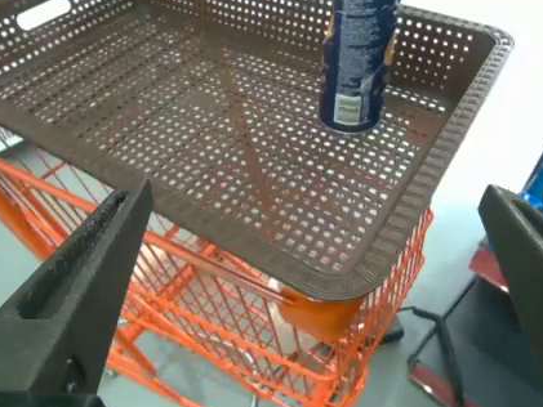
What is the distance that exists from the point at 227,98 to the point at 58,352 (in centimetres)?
42.7

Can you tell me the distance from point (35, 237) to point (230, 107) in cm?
28.0

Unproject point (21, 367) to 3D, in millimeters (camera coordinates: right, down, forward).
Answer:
(-42, 27, 70)

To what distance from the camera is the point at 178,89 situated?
0.491 metres

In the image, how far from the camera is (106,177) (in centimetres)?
30.7

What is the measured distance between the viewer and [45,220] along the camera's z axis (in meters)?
0.492

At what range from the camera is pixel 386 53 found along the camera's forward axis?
367mm

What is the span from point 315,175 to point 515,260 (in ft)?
0.945

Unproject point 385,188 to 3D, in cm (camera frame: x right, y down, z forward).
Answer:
(10.2, -1.3, 37.5)

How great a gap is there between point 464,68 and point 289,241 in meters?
0.274

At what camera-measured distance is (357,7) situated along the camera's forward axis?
0.326m

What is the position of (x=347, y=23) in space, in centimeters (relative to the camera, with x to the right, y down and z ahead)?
(6.1, -14.2, 33.7)

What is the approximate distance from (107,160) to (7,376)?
269mm

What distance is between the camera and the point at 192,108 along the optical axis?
466 millimetres

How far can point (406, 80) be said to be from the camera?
18.80 inches

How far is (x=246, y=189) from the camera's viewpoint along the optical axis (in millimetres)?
381

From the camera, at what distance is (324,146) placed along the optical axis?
41.7 centimetres

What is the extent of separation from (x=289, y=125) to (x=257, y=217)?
12.7cm
